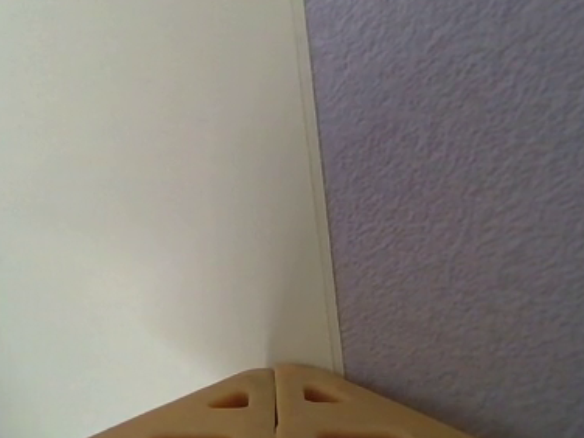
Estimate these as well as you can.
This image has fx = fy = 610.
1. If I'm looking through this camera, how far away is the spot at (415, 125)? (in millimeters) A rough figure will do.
65 mm
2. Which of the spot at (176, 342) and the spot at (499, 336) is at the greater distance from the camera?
The spot at (176, 342)
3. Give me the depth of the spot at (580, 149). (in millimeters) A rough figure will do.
58 mm
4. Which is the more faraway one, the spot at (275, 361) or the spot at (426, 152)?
The spot at (275, 361)
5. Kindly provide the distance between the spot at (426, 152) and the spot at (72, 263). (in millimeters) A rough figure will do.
72 mm
